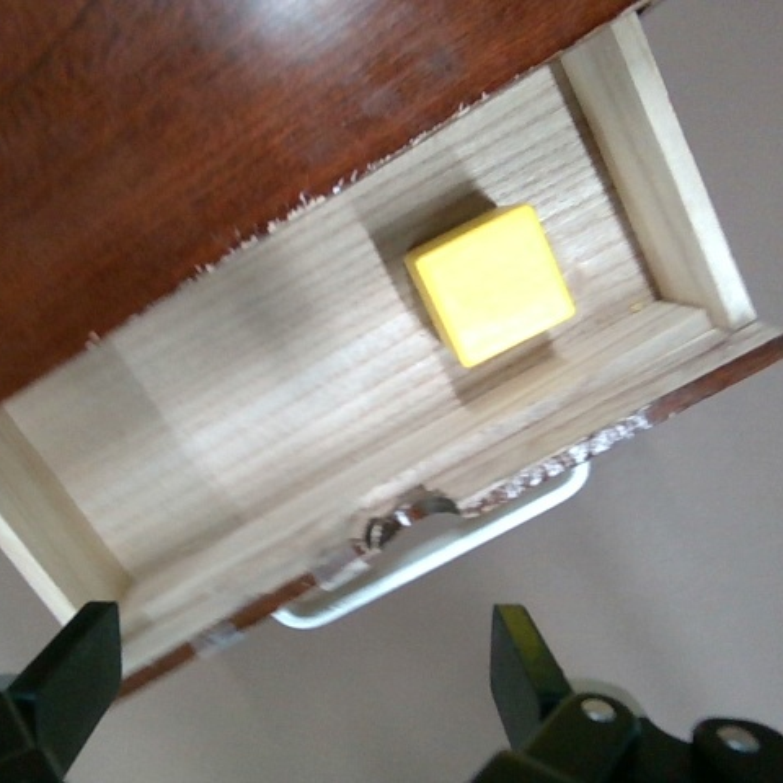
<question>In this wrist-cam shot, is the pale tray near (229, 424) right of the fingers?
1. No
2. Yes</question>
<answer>1</answer>
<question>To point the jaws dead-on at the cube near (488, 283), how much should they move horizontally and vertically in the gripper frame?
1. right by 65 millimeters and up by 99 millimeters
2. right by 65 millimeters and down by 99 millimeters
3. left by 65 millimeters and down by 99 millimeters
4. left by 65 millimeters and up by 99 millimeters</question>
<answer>1</answer>
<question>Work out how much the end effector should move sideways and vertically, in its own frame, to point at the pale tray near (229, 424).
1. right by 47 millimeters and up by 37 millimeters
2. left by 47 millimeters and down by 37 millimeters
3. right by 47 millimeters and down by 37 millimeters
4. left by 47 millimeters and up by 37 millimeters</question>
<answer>4</answer>
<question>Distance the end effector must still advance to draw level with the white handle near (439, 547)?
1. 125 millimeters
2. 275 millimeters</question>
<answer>1</answer>
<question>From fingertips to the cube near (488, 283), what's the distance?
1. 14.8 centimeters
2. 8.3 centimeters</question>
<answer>1</answer>
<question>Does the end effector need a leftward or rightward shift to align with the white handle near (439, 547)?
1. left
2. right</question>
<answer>2</answer>
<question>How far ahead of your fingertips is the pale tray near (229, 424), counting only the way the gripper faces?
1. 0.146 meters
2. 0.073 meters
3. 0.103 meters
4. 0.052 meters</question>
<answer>1</answer>
